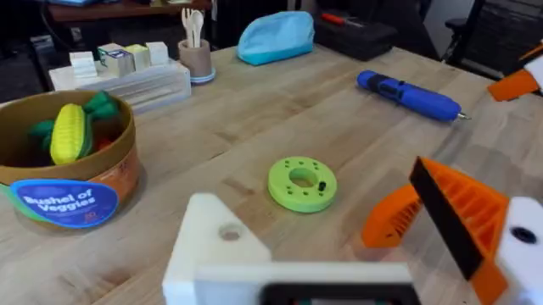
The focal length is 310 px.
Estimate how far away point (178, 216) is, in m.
0.35
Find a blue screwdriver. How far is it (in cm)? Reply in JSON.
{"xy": [434, 105], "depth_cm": 57.1}
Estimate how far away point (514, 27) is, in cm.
140.0
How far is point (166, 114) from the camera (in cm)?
51.2
